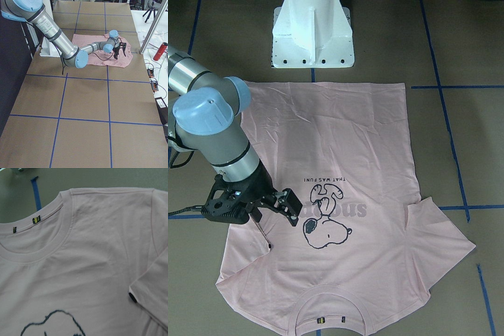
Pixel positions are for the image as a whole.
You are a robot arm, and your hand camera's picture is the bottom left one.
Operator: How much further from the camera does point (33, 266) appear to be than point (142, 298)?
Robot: ~7.2 cm
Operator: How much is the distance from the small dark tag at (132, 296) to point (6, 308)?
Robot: ~21.2 cm
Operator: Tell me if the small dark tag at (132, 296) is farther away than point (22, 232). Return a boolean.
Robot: False
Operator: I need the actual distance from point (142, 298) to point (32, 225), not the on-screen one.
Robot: ~22.1 cm
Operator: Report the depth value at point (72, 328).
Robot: ~26.8 cm
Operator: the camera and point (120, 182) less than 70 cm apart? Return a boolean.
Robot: True
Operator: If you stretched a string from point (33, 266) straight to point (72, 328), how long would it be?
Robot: ~11.8 cm
